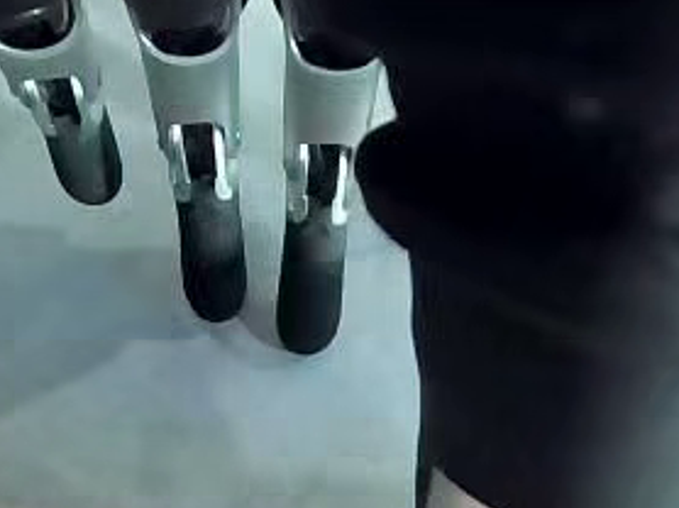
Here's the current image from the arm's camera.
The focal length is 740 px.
Q1. Compute the depth of the spot at pixel x=482, y=453 in camera coordinates.
A1. I'd say 6.5 centimeters.

Q2. Compute the depth of the spot at pixel x=555, y=84 in camera coordinates.
A2. I'd say 5.3 centimeters.

Q3. Compute the depth of the spot at pixel x=614, y=45 in camera coordinates.
A3. I'd say 5.0 centimeters.

Q4. Compute the depth of the spot at pixel x=497, y=389 in camera coordinates.
A4. I'd say 6.3 centimeters.

Q5. Compute the depth of the spot at pixel x=543, y=406 in camera coordinates.
A5. I'd say 6.1 centimeters.

Q6. Compute the depth of the spot at pixel x=668, y=6 in camera coordinates.
A6. I'd say 4.8 centimeters.

Q7. distance camera the spot at pixel x=435, y=284
A7. Depth: 6.5 centimeters.

